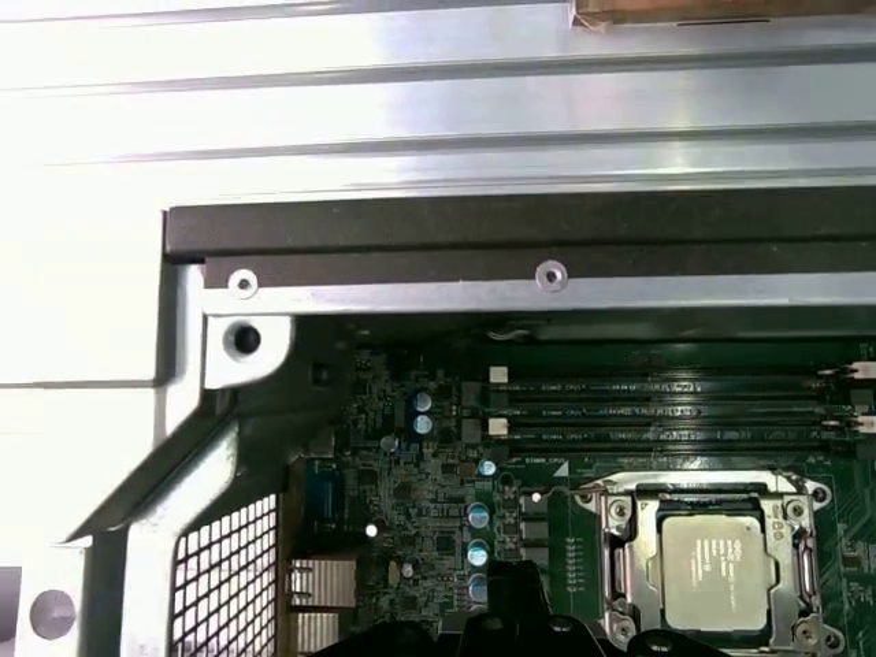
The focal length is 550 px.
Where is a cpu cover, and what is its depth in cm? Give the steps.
Pixel: (638, 575)
Endpoints: (598, 566), (814, 562)
Span in pixels = √((814 - 598)² + (566 - 562)²) = 216 px
Real span ≈ 8.3 cm
Depth = focal length × real span / span in pixels = 550 × 8.3 / 216 = 21.1 cm
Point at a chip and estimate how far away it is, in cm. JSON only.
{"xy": [726, 570], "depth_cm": 21.0}
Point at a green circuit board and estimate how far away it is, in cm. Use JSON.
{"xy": [412, 533], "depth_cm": 22.7}
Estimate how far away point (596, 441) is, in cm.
22.5
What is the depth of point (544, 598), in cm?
12.0
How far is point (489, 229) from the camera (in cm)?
8.6
